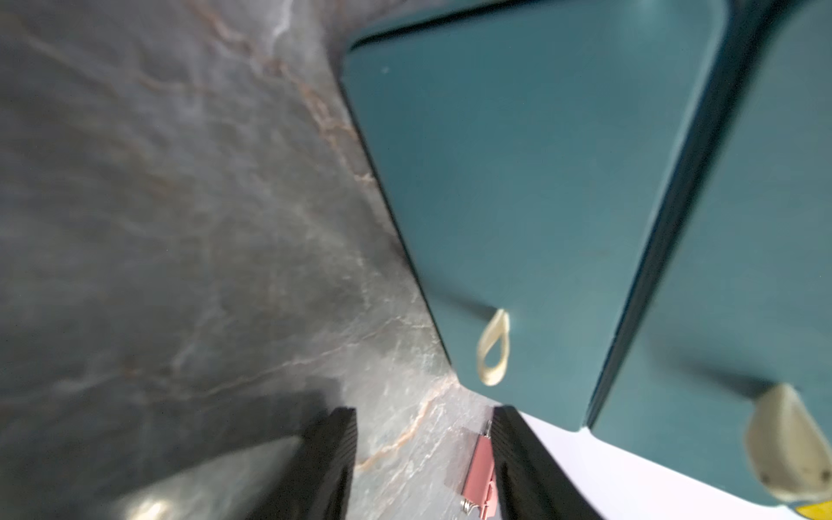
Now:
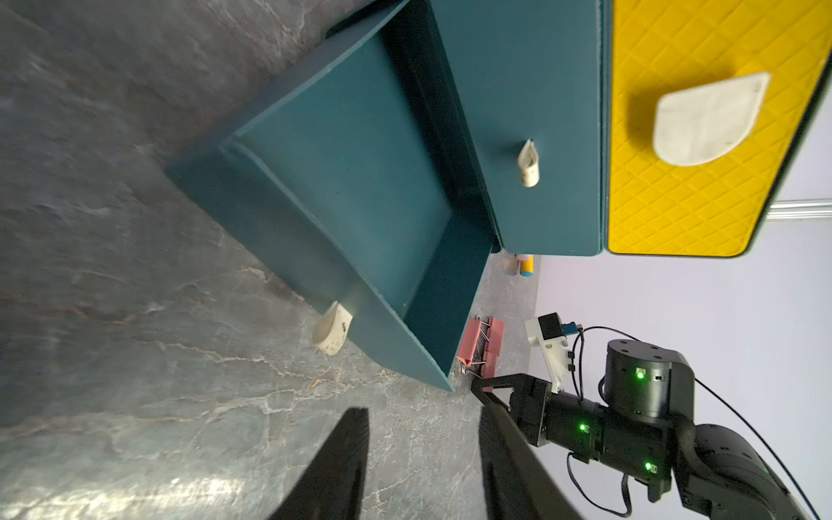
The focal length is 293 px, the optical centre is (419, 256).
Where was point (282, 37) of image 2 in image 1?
[207, 56]
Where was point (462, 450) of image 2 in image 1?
out of view
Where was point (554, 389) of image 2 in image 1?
out of view
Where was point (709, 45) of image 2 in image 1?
out of view
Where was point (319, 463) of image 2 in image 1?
on the gripper
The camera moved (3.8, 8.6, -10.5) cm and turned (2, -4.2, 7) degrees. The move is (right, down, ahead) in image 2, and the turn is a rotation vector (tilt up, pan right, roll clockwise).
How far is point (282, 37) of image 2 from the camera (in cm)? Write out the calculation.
Match in image 1: (207, 56)
Lens distortion: small, but non-square pixels can throw off triangulation
Depth ≈ 16.1 cm
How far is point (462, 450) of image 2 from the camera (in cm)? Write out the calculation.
Match in image 1: out of view, so can't triangulate
Depth ≈ 37.8 cm
